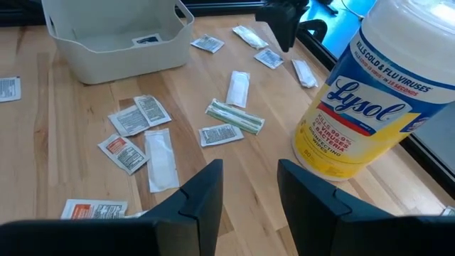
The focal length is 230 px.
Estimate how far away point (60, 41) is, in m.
0.285
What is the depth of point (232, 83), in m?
0.403
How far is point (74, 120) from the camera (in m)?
0.307
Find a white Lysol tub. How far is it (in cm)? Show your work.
Location: (370, 99)
Endpoints: (339, 59), (431, 116)
Size in the image = sqrt((431 - 339)^2 + (116 - 59)^2) = 108 px
Physical size ≈ 9.7 cm
Distance = focal length * physical size / size in the image = 230 * 9.7 / 108 = 20.7 cm
